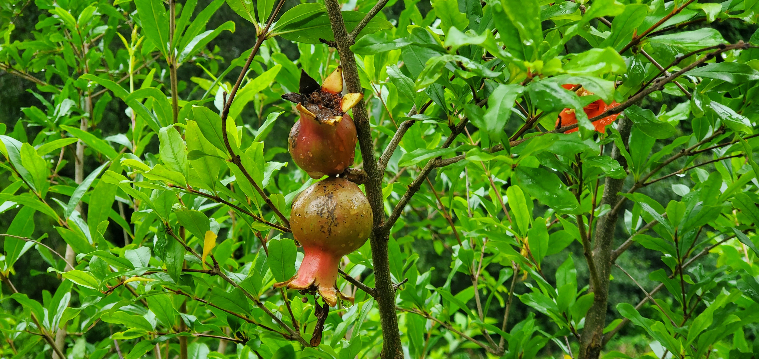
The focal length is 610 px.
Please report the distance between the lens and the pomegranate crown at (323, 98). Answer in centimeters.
44 cm
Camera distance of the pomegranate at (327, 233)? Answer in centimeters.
42 cm
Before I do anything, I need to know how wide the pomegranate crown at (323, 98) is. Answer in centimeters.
6 cm
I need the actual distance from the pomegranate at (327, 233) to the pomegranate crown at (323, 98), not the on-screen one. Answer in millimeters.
97 mm
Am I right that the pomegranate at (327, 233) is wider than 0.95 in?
Yep
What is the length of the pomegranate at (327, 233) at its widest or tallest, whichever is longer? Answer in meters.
0.08 m
